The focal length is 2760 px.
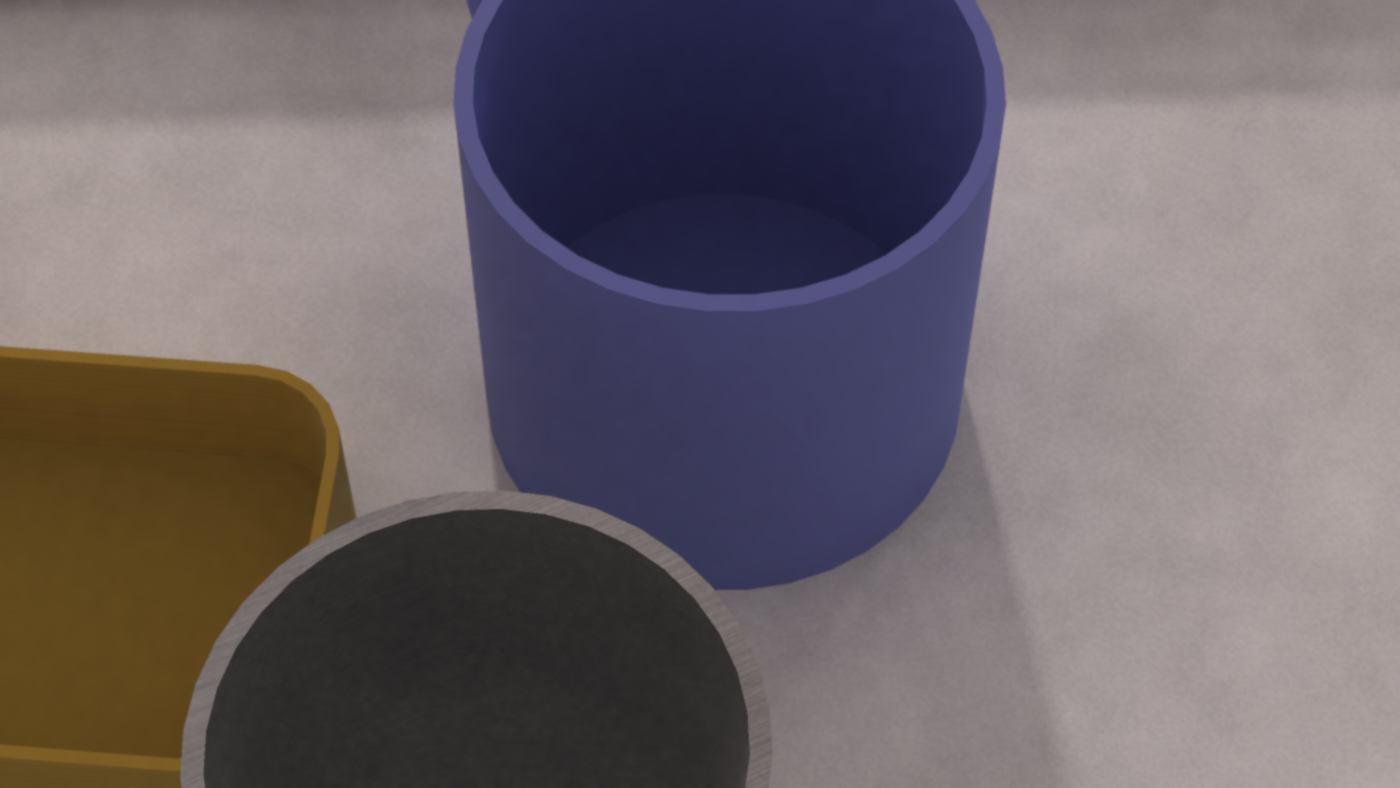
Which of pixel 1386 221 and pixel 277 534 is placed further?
pixel 1386 221

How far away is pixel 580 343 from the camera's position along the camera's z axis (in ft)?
1.40

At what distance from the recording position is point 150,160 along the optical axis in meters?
0.53

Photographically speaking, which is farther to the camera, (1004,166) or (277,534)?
(1004,166)

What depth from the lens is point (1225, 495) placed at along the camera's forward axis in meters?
0.49

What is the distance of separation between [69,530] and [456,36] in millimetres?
131

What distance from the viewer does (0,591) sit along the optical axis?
0.47 meters

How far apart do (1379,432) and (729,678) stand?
0.17m

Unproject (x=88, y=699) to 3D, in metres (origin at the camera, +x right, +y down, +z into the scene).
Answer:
(-0.103, 0.051, 0.464)

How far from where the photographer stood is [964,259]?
1.422ft

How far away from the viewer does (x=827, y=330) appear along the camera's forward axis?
0.42 m

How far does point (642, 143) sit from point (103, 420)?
0.356 feet

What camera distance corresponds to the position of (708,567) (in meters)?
0.47

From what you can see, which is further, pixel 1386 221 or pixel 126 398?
pixel 1386 221

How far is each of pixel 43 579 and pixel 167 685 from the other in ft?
0.10

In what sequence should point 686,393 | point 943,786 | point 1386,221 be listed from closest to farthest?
point 686,393
point 943,786
point 1386,221

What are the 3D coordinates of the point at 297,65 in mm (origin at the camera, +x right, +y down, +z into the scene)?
(-79, -65, 544)

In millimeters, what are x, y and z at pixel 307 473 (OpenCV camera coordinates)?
(-69, 14, 489)

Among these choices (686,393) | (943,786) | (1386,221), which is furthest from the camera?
(1386,221)

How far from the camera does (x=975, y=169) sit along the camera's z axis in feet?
1.39

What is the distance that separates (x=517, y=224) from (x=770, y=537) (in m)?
0.08

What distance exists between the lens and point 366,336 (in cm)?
50.8

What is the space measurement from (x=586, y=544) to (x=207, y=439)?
0.12m
